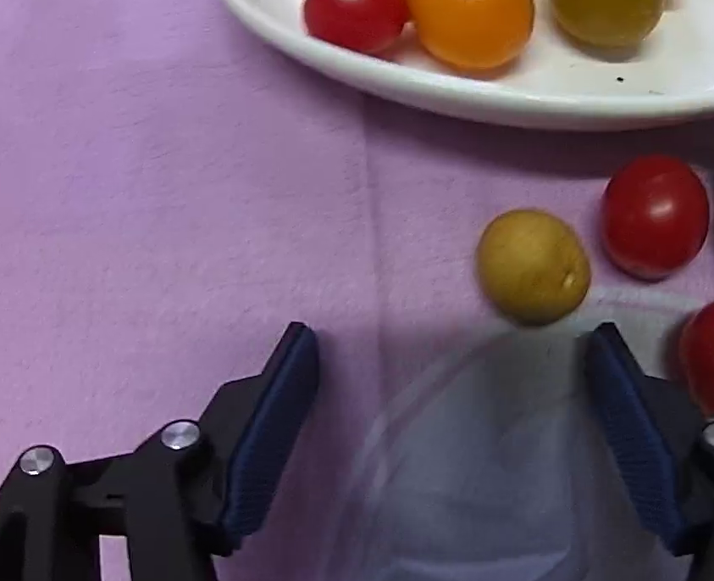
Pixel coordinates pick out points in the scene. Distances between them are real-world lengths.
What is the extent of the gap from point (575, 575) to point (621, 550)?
0.012 metres

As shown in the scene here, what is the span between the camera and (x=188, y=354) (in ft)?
0.441

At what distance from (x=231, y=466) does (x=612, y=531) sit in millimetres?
85

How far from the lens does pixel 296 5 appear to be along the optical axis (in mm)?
167

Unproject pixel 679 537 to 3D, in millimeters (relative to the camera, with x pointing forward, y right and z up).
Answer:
(61, 45, -39)

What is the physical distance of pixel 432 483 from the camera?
114 millimetres

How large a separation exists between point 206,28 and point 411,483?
17.8cm

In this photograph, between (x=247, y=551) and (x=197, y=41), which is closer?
(x=247, y=551)

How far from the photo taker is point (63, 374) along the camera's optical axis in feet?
0.448

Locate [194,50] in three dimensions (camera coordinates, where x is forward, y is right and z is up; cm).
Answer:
(17.9, -6.6, 8.8)

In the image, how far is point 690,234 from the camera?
0.347 feet

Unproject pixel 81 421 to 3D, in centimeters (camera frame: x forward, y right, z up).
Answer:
(13.1, -7.9, -3.9)

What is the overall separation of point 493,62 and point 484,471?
4.31 inches

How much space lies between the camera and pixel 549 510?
0.107 metres

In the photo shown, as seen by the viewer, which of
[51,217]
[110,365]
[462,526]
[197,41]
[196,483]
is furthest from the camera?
[197,41]

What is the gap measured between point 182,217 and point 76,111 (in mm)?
79

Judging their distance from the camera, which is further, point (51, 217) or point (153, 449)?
point (51, 217)

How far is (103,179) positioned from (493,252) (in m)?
0.130

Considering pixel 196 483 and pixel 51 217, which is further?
pixel 51 217

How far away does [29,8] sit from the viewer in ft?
0.711

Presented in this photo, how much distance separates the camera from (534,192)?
136mm

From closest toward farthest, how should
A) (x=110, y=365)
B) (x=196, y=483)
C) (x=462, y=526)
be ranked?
(x=196, y=483)
(x=462, y=526)
(x=110, y=365)

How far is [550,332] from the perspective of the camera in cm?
12.2
